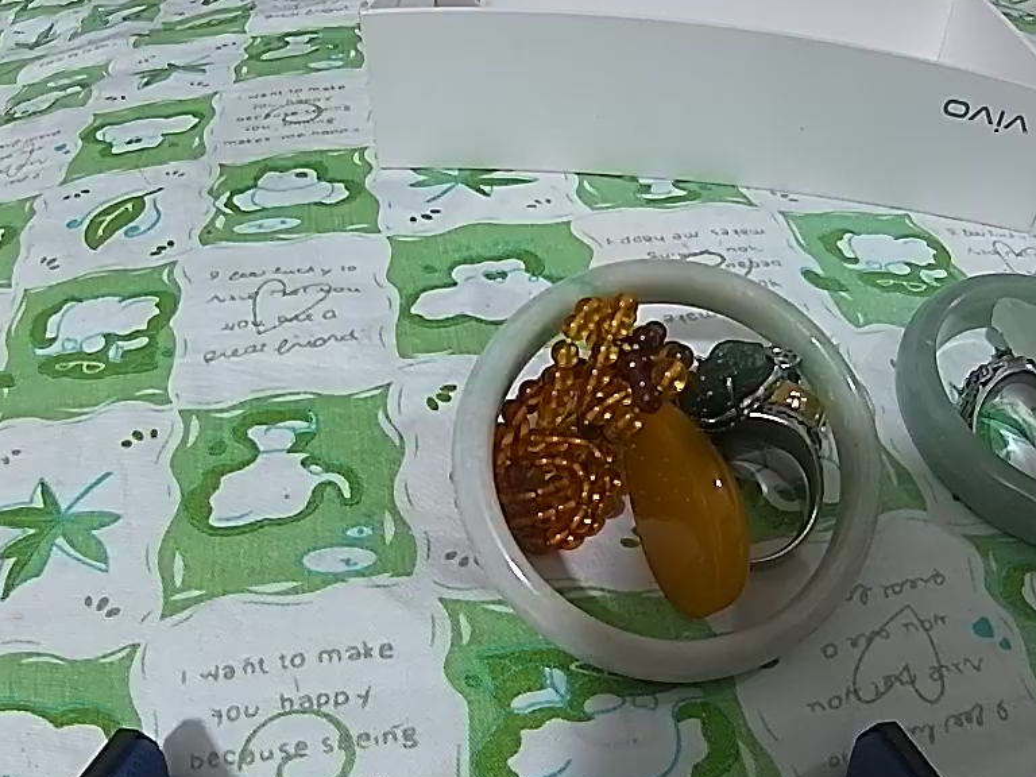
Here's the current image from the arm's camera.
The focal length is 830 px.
Q: Which has the larger depth value, the white vivo box at x=518, y=39 or the yellow pendant at x=691, y=520?
A: The white vivo box
Q: I'm curious how long the yellow pendant at x=691, y=520 is. Give it in cm.
A: About 3.1 centimetres
Q: gripper aperture needed for the yellow pendant at x=691, y=520, in cm?
A: About 1.6 centimetres
Q: The white vivo box at x=518, y=39 to the yellow pendant at x=691, y=520, how far, in cm?
A: About 12.4 centimetres
